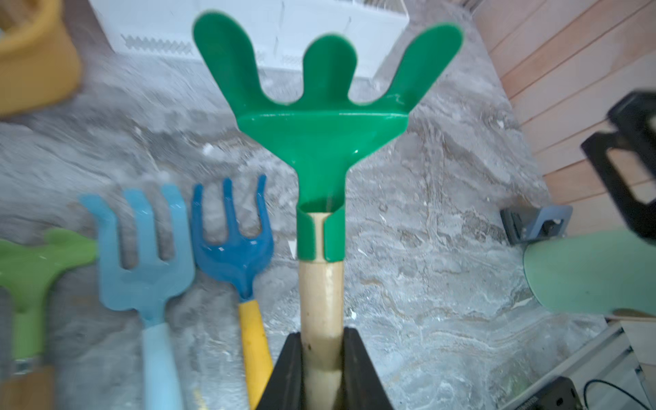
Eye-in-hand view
Prompt: Determine whether pixel x=495, y=17 or pixel x=232, y=286 is closer to the camera.
A) pixel x=495, y=17
B) pixel x=232, y=286
Response: B)

Prompt: Determine whether pixel x=373, y=27 or the pale blue fork at x=141, y=248 is closer to the camera.
A) pixel x=373, y=27
B) the pale blue fork at x=141, y=248
Response: B)

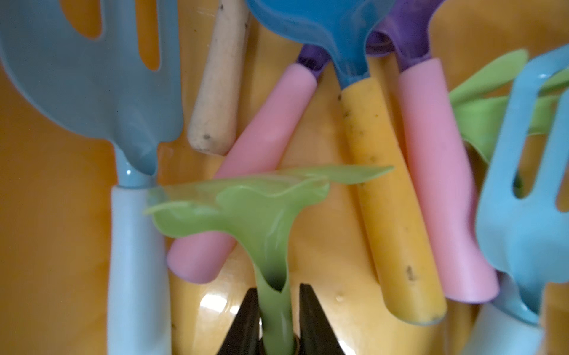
Prompt: Determine whether pixel x=486, y=13 or the pink handle at x=261, y=144 is closer to the camera.
A) the pink handle at x=261, y=144
B) pixel x=486, y=13
Response: A)

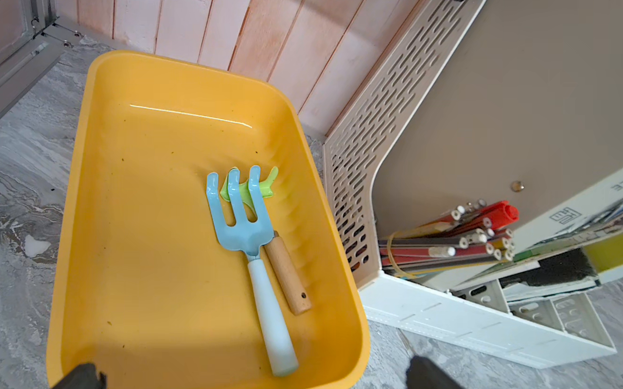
Prompt: Determine whether the yellow storage box at x=150, y=246 or pixel x=416, y=133 is closer to the camera.
A) pixel x=416, y=133
B) the yellow storage box at x=150, y=246
Response: B)

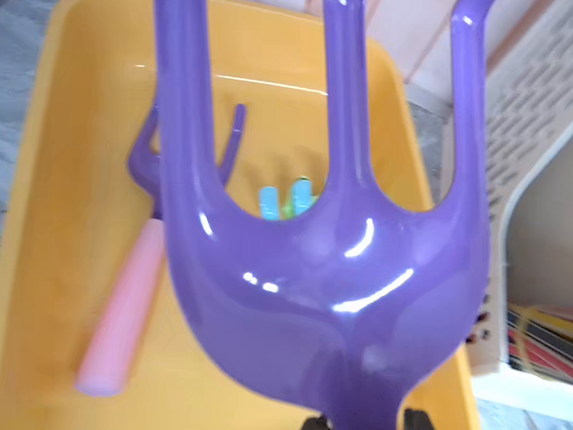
Prompt: Determine whether pixel x=517, y=420 or pixel x=511, y=344 is closer to the camera.
A) pixel x=511, y=344
B) pixel x=517, y=420
Response: A)

